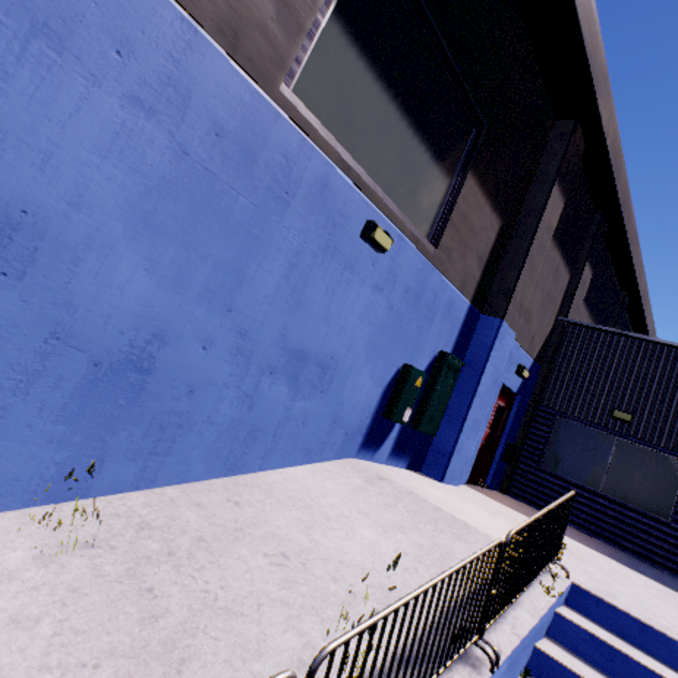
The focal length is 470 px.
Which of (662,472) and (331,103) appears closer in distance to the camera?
(331,103)

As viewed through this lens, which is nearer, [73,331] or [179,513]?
[73,331]

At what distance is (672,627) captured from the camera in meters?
5.19

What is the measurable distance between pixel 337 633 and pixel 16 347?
3.38m

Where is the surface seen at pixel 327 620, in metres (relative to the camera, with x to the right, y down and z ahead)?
(-0.07, 2.20, 3.87)

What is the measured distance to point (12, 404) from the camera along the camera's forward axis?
4106 millimetres

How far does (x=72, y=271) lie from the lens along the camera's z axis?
4.12m

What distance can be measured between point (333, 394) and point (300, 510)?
186 cm

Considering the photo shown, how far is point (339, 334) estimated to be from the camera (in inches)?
265

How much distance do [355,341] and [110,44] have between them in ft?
14.9

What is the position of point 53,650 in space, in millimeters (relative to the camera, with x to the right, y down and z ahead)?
(-1686, 1846, 3090)

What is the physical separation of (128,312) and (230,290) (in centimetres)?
109

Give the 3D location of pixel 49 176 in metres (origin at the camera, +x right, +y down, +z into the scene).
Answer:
(-2.26, -1.30, 3.81)

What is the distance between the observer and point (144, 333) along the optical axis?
471 cm

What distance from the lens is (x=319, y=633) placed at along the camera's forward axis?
3716 mm

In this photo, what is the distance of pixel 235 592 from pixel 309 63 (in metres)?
5.43

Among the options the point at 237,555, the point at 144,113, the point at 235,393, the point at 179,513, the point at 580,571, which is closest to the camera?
the point at 144,113

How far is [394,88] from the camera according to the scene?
641 centimetres

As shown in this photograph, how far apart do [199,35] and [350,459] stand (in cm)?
599

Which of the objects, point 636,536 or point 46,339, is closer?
point 46,339

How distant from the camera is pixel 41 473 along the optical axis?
4.42 metres

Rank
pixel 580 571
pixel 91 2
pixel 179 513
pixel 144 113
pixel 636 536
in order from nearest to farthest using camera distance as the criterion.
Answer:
pixel 91 2 → pixel 144 113 → pixel 179 513 → pixel 580 571 → pixel 636 536

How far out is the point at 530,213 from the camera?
389 inches
